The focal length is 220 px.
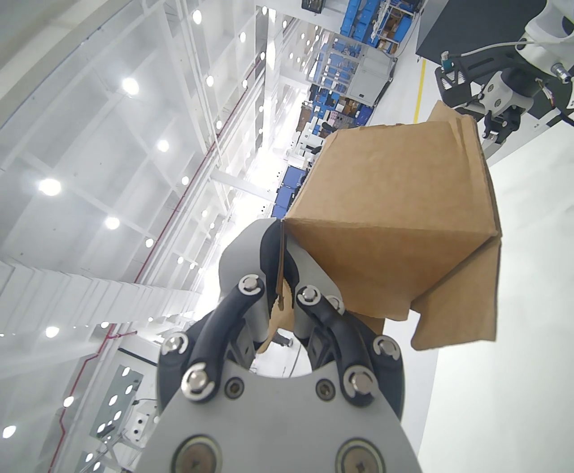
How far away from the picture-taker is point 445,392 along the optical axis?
0.454 m

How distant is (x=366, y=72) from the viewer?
4847mm

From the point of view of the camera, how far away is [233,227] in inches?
433.75

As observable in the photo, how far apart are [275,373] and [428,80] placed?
20.488 ft

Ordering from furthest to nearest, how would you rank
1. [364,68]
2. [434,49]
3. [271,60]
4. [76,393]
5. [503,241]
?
[271,60]
[76,393]
[364,68]
[434,49]
[503,241]

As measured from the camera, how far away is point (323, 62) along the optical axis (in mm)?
5191

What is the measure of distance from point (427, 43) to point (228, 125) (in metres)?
10.285

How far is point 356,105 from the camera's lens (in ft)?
22.062

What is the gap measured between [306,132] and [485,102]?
486.6cm

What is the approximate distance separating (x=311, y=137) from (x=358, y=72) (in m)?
2.128

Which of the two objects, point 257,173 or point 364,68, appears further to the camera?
point 257,173

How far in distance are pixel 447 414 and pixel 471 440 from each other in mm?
74

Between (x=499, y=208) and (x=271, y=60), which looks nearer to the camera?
(x=499, y=208)

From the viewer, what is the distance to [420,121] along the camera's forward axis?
254.9 centimetres

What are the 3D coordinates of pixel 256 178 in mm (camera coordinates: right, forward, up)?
(-1158, 10626, 2997)

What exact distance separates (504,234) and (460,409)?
39.0 centimetres

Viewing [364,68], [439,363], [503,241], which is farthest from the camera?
[364,68]

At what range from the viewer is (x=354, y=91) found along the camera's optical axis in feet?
17.215

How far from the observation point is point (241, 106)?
961.2cm

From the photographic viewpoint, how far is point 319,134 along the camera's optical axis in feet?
15.918

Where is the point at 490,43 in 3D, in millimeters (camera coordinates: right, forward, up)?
(751, 649, 700)

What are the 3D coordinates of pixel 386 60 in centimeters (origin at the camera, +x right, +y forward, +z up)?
(251.9, 479.9, 422.9)

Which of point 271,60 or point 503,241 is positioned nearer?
point 503,241
